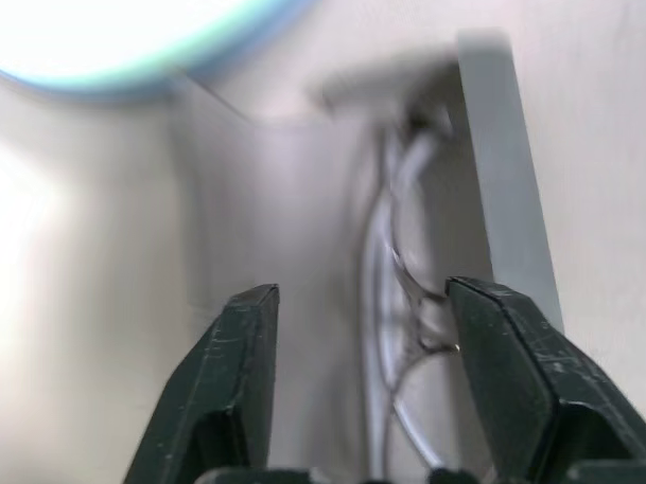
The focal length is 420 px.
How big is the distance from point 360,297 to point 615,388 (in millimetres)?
76

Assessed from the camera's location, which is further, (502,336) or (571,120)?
(571,120)

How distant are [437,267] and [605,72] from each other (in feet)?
0.251

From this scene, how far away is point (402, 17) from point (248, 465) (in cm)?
13.4

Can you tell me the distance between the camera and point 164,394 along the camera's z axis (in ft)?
0.211

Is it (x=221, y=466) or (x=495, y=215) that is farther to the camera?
(x=495, y=215)

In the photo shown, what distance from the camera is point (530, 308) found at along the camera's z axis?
0.076m

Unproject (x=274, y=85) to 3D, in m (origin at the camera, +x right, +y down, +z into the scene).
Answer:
(-0.016, -0.053, 0.142)

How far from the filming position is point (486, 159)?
4.27 inches

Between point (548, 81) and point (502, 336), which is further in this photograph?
point (548, 81)

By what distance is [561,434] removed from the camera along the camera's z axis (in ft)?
0.203

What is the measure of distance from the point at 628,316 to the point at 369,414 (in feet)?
0.259

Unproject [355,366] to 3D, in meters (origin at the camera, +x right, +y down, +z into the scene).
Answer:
(0.010, 0.039, 0.129)

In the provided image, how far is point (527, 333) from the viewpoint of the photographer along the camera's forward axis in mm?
71

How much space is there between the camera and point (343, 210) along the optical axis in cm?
13.6

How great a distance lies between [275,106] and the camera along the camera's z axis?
5.55 inches

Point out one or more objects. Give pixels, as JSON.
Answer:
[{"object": "clear-framed glasses", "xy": [398, 310]}]

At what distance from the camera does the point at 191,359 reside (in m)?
0.069
